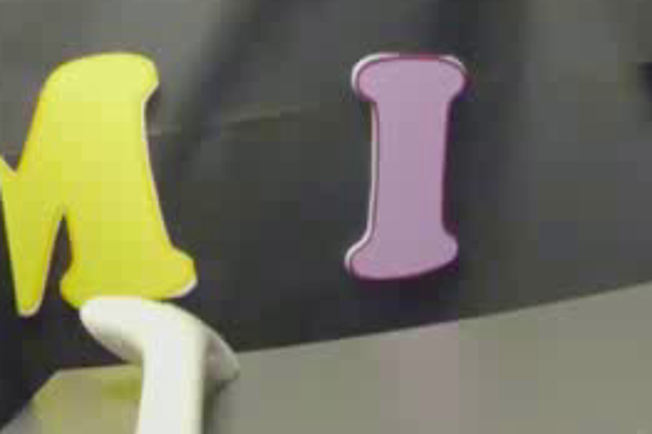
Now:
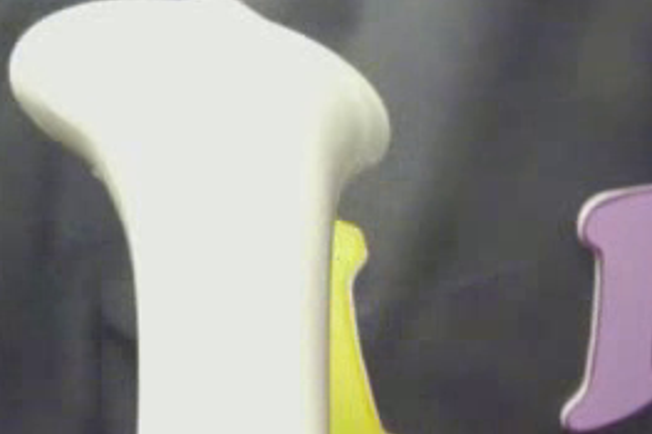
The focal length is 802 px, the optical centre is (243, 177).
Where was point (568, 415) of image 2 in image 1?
[353, 259]
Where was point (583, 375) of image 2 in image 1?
[366, 221]
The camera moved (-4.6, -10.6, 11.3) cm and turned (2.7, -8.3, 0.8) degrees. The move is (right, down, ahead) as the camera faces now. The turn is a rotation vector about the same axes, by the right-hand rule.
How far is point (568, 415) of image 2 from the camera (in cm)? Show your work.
In image 1: (353, 259)
Lens distortion: too large to triangulate
Depth by eye ~ 58.5 cm
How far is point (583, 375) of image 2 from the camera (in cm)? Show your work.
In image 1: (366, 221)
Lens distortion: too large to triangulate
Depth by eye ~ 58.9 cm
